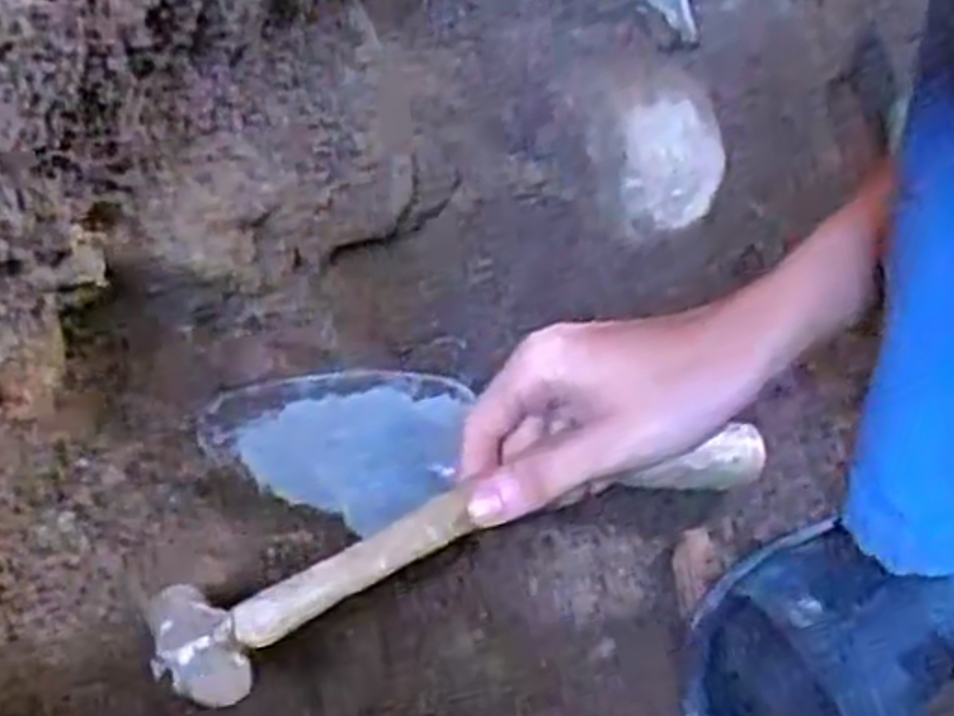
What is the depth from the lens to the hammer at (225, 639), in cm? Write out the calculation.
Edges: (151, 666), (766, 450)
Actual span across the line of sight ≈ 25.9 cm
Span in the image = sqrt((766 - 151)^2 + (666 - 450)^2) = 652 px
Focal length ≈ 1190 px
Depth = focal length * actual span / span in the image = 1190 * 25.9 / 652 = 47.3 cm
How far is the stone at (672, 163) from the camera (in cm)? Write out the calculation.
Edges: (672, 92), (672, 233)
Actual span across the line of sight ≈ 7.6 cm
Span in the image = 233 - 92 = 141 px
Depth = focal length * actual span / span in the image = 1190 * 7.6 / 141 = 64.1 cm
